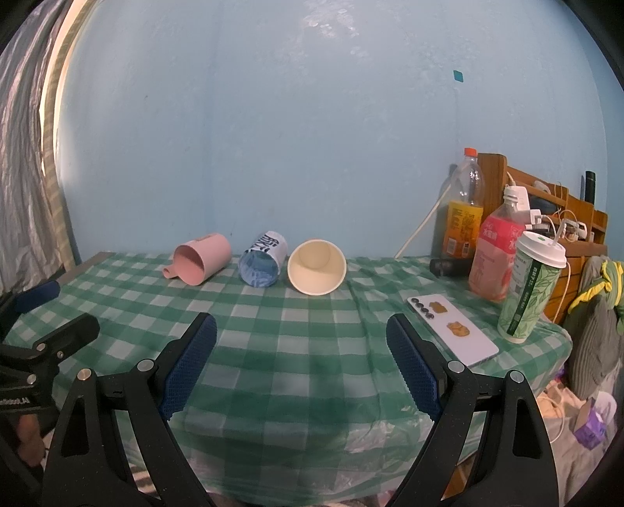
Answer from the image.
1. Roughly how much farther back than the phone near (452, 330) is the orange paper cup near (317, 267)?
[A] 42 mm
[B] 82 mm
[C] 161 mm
C
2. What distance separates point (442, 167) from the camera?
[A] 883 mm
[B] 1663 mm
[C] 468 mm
C
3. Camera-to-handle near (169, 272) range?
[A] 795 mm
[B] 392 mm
B
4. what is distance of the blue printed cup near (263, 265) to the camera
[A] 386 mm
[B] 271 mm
A
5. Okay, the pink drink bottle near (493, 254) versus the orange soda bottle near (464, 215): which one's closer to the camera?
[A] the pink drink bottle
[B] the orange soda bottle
A
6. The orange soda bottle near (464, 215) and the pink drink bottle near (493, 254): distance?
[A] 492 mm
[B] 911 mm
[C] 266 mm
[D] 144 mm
D
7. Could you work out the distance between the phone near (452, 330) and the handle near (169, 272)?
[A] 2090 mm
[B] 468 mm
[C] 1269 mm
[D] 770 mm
B
